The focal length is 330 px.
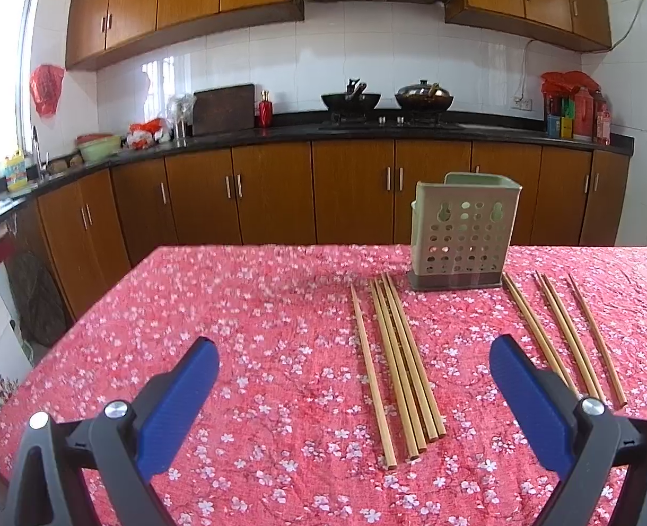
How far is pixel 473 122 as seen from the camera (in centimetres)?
180.3

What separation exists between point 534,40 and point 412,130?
1.38 m

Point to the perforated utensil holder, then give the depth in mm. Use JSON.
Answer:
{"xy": [458, 237], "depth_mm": 377}

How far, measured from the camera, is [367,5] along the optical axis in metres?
1.53

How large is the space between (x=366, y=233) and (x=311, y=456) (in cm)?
142.2

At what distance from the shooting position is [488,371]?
0.27m

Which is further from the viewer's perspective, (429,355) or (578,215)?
(578,215)

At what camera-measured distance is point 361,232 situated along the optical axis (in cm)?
158.5

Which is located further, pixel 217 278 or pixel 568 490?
pixel 217 278

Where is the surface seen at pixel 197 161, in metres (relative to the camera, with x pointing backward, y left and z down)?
(-1.458, 0.627, -0.483)

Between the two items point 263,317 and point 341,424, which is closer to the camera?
point 341,424

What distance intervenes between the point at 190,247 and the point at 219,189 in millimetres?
1029

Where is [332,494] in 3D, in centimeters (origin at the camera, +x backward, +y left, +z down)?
(-18.2, -0.2, 15.8)

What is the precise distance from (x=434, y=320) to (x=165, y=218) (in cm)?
160.9

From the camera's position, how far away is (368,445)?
0.22m

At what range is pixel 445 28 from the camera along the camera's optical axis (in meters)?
1.55

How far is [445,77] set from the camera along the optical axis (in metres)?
1.70

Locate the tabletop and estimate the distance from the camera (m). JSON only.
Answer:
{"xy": [252, 327], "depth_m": 0.362}

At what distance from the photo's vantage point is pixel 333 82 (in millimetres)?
1770
